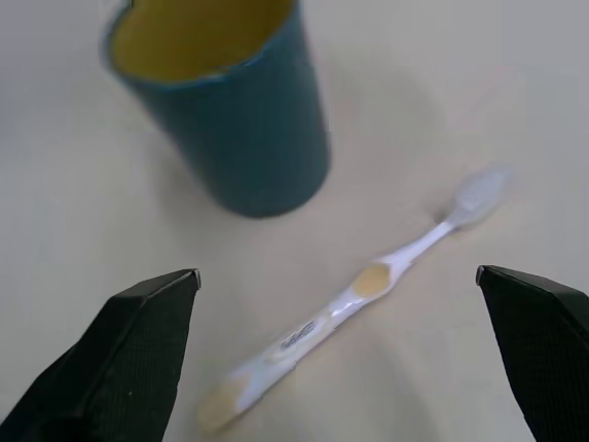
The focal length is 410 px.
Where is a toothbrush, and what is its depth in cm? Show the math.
Location: (478, 197)
Edge pixels: (198, 424), (510, 171)
Size in pixels = √((510 - 198)² + (424 - 171)²) = 402 px
Physical size ≈ 18.6 cm
Depth = focal length × physical size / size in pixels = 410 × 18.6 / 402 = 19.0 cm
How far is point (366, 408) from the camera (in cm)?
16.8
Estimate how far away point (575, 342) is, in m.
0.066
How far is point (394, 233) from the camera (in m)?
0.198
